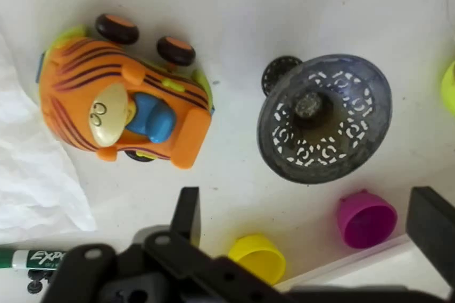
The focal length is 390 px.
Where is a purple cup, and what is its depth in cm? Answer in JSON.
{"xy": [366, 220], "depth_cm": 41.3}
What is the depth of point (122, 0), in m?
0.278
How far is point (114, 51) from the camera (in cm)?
25.2
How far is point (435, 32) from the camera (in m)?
0.339
